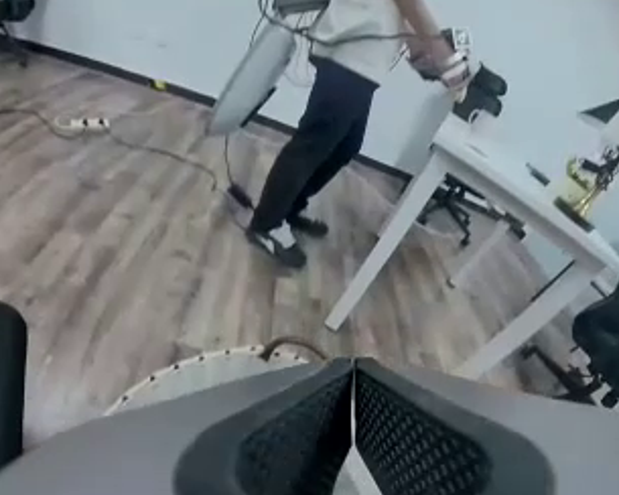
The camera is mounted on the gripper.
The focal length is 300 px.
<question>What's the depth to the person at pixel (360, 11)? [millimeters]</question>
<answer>approximately 631 mm</answer>
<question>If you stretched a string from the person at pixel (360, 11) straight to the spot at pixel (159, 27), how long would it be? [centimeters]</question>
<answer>approximately 194.4 cm</answer>
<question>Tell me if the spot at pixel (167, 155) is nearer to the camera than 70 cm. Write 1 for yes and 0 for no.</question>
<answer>0</answer>
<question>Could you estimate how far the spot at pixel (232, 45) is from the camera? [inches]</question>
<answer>approximately 74.2 in</answer>
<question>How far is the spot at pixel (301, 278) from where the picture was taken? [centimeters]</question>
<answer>approximately 124.4 cm</answer>
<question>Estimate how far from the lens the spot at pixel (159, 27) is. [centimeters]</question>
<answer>approximately 178.9 cm</answer>
